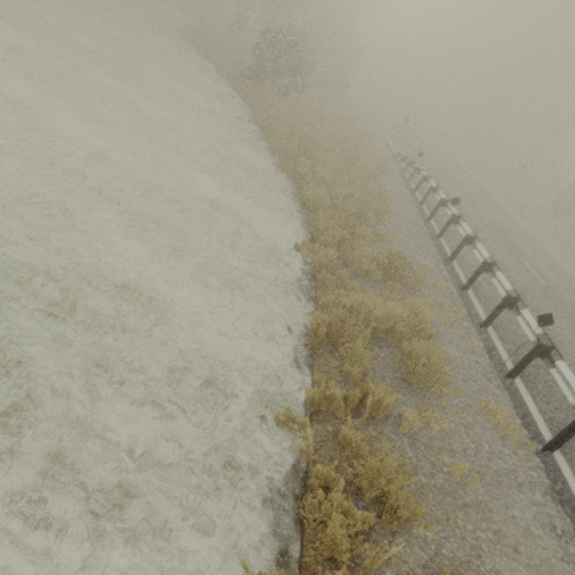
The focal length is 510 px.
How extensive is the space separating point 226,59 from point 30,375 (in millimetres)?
30585

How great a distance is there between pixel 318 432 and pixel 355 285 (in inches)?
172

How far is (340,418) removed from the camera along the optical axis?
21.3 ft

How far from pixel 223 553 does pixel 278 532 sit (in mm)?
616

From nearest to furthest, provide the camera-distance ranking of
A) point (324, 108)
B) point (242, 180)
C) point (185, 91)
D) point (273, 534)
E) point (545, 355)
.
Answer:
point (273, 534) → point (545, 355) → point (242, 180) → point (185, 91) → point (324, 108)

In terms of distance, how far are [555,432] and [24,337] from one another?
8.11m

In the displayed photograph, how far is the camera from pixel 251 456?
5.60 meters

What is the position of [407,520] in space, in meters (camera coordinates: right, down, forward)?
(1.17, 2.33, 5.03)

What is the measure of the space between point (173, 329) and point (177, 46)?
1161 inches

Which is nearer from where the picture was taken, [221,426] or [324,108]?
[221,426]

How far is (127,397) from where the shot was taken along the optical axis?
5.57 m

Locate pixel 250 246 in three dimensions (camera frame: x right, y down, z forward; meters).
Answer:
(-0.85, -0.80, 10.85)

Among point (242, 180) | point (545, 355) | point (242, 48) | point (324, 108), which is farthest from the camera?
point (242, 48)

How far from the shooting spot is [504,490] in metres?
6.78

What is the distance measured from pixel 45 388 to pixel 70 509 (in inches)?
61.0

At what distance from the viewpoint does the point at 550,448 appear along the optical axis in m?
8.03

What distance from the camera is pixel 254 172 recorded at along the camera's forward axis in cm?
1580

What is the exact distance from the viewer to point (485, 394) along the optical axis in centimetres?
905

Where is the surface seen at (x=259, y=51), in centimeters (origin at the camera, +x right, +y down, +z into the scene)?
(-164, -1145, 2695)

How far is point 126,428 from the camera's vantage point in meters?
5.16

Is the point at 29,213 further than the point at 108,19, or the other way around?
the point at 108,19

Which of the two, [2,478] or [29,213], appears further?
[29,213]

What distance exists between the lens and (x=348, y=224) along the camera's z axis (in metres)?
13.2
